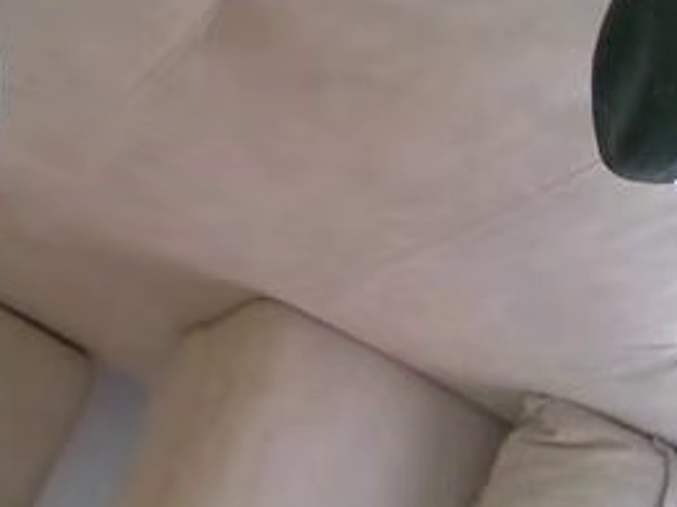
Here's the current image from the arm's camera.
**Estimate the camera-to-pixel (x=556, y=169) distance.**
80.1cm.

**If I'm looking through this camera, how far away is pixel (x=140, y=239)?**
98.6cm.

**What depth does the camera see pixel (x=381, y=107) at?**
76.9cm.

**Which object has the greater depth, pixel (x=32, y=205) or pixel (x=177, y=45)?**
Pixel (x=32, y=205).

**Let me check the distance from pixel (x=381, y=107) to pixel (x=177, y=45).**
15.6cm.

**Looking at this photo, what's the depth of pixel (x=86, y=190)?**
92.8cm.

